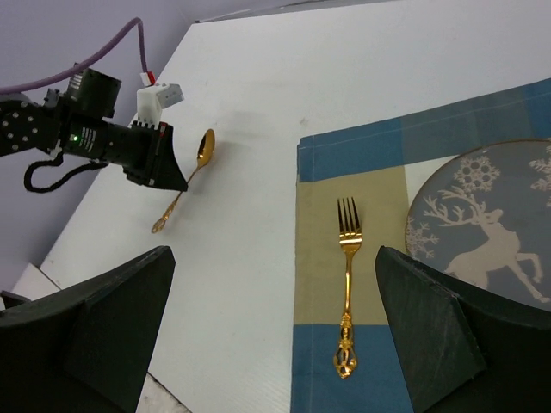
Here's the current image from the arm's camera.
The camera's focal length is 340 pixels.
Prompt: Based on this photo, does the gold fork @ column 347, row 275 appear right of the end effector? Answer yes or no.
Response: yes

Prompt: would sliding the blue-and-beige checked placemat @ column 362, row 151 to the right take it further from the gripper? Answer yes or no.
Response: yes

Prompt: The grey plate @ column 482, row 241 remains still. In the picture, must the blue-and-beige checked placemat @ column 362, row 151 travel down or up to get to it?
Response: down

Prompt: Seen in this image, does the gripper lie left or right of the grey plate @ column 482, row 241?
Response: left

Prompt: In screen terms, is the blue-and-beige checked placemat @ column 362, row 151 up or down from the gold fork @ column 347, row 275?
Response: up

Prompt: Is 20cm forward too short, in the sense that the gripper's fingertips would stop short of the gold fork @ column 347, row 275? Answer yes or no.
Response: no

